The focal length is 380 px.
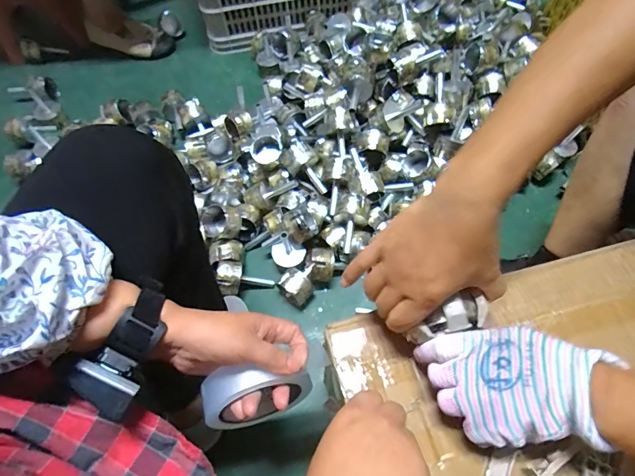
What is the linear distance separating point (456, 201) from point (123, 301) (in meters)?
0.270

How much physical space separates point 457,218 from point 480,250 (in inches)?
1.18

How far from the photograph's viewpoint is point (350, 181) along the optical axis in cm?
70.9

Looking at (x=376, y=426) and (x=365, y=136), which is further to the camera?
(x=365, y=136)

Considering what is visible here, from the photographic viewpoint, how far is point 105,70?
107.6 cm

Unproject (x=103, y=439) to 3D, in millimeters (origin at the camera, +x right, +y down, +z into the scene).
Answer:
(-185, 175, 330)

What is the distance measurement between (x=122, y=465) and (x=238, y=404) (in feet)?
0.356

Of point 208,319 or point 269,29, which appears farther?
point 269,29

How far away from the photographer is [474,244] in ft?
0.897

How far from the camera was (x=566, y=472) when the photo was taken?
31.2 cm

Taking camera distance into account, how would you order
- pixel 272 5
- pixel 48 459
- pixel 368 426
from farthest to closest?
pixel 272 5, pixel 48 459, pixel 368 426

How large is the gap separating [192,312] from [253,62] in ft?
2.813

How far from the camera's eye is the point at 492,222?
0.268m

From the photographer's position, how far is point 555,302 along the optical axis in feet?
1.249

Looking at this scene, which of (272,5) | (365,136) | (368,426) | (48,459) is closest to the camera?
(368,426)

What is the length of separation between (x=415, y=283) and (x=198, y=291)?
0.274m

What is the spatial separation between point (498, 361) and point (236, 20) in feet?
3.314

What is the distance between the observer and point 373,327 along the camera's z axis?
1.222 ft

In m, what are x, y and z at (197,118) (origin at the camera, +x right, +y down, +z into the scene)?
(-0.275, -0.273, 0.869)

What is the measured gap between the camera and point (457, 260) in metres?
0.278

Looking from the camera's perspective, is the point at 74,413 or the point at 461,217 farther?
the point at 74,413

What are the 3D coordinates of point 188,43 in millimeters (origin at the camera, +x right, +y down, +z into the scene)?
(-374, -565, 1106)

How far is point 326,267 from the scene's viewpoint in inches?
26.32
